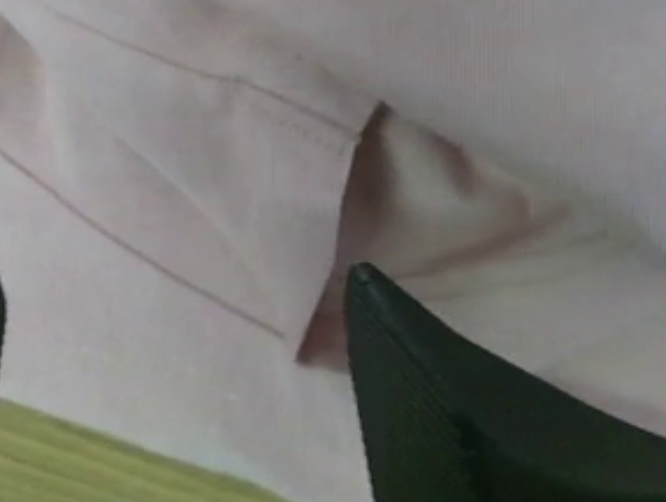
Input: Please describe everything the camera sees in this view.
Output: Pale pinkish cloth fills most of the view, with a sleeve-like section lying across it and its open end showing shadowed folds. A dark gripper finger reaches in from the lower right, and a bit of something dark shows at the left edge. A yellowish-green surface is visible in the bottom left corner.
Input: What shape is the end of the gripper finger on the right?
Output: Tapered to a blunt point
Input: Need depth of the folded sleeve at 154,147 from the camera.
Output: ~213mm
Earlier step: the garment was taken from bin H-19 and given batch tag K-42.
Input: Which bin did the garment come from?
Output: Bin H-19
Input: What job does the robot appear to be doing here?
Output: Probably folding or handling a garment
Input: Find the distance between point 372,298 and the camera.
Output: ~129mm
